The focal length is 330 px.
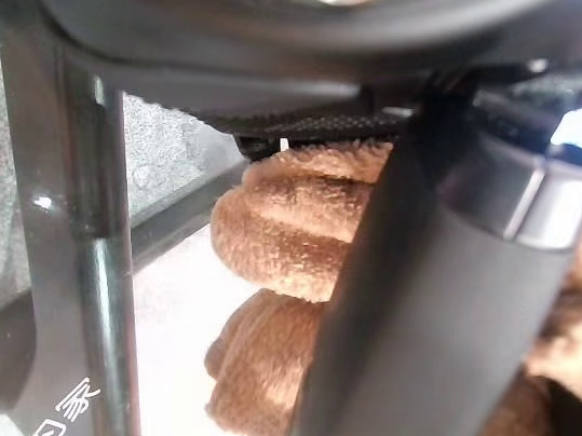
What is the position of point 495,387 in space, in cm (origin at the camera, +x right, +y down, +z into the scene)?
(4.1, 3.4, 6.1)

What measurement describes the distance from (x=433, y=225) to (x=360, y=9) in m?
0.037

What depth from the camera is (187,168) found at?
0.662 meters

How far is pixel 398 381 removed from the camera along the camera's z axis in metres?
0.066

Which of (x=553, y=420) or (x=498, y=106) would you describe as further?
(x=553, y=420)

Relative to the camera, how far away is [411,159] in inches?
2.41

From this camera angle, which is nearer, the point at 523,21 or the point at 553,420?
the point at 523,21

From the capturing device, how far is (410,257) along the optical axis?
6.1 cm

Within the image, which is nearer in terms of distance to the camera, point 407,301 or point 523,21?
point 523,21

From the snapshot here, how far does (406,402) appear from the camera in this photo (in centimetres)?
6.6

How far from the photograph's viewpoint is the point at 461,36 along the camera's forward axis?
0.151ft

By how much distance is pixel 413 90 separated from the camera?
58 millimetres

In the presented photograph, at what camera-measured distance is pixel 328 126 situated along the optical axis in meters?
0.072

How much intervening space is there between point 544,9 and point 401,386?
6.9cm

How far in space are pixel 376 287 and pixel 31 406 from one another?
297 millimetres

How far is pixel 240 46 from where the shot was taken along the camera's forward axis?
51 millimetres

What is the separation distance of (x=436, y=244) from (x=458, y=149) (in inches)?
0.69

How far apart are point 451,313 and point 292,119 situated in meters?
0.050

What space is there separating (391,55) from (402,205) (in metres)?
0.027

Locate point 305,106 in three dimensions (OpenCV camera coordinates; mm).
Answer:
(3, -22, 63)

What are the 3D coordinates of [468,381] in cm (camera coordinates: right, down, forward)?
(3.5, 3.2, 6.1)
